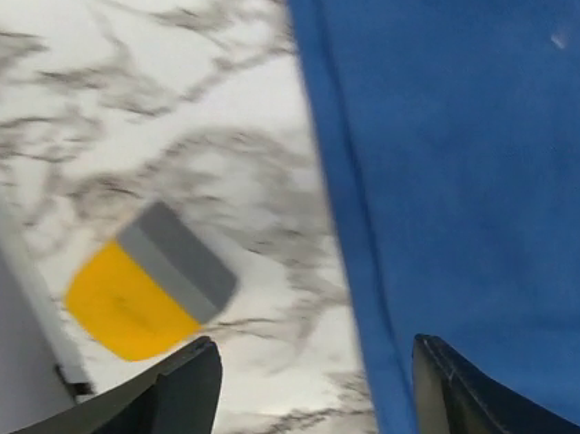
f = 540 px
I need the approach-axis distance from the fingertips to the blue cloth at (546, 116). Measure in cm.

~5.4 centimetres.

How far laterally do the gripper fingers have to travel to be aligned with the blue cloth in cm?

6.7 centimetres to the right.

